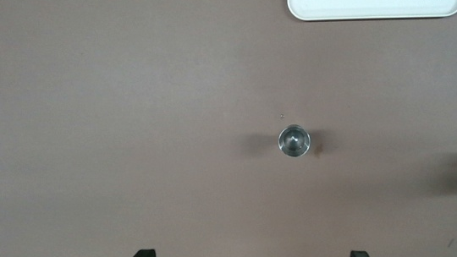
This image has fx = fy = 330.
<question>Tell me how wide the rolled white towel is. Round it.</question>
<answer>can't see any rolled white towel</answer>
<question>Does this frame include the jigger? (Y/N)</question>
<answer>Y</answer>
